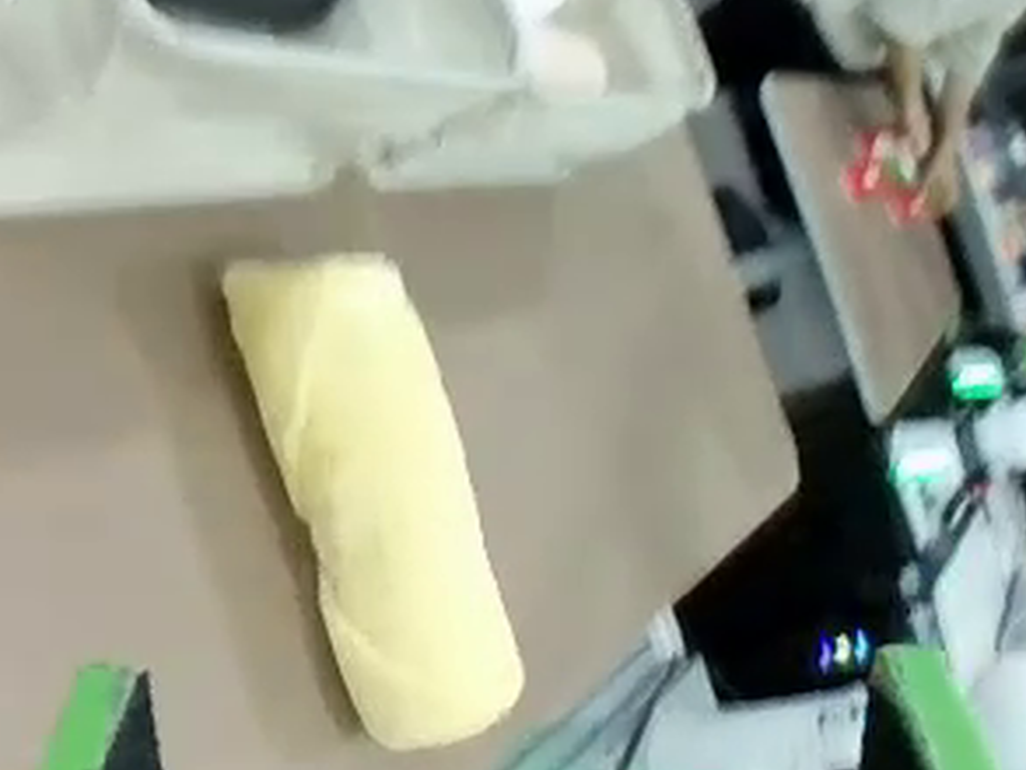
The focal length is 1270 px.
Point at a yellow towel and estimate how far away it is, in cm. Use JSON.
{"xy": [330, 334], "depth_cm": 52.5}
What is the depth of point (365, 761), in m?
0.548
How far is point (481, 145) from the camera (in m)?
0.703
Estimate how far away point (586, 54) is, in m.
0.879
